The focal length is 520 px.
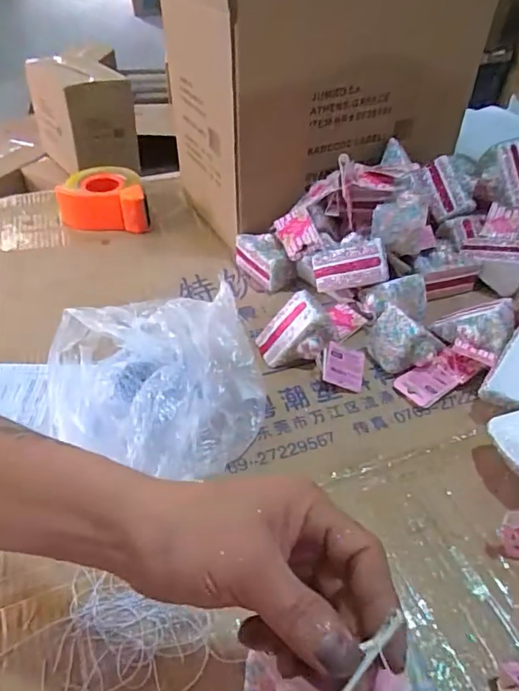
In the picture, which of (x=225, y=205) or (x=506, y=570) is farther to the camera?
(x=225, y=205)

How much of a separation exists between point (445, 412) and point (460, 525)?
132 mm

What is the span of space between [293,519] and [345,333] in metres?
0.405

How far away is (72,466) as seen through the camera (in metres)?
0.281

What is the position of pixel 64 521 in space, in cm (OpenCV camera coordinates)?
(-10.3, 9.3, 27.2)

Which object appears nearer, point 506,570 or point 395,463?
point 506,570

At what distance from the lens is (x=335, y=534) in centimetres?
26.1

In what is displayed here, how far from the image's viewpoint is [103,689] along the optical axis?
0.369 meters

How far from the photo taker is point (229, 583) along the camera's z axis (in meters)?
0.230

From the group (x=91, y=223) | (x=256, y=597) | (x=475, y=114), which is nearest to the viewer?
(x=256, y=597)

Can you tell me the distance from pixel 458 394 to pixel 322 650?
405 millimetres

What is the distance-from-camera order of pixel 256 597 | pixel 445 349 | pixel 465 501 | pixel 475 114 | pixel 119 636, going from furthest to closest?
pixel 475 114 > pixel 445 349 > pixel 465 501 > pixel 119 636 > pixel 256 597

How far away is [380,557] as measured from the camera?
0.250 meters

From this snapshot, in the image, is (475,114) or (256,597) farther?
(475,114)

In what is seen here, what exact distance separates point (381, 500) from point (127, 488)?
0.288 m

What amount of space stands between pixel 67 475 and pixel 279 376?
34.3cm

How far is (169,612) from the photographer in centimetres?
40.6

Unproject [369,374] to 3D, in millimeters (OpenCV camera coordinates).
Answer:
(127, 33, 595)

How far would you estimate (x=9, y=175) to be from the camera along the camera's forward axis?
188.1cm

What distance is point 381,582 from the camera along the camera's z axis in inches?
9.58

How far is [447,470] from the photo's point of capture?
1.669ft

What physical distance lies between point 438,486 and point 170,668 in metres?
0.282

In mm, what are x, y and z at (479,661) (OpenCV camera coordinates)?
(164, 236, 385)
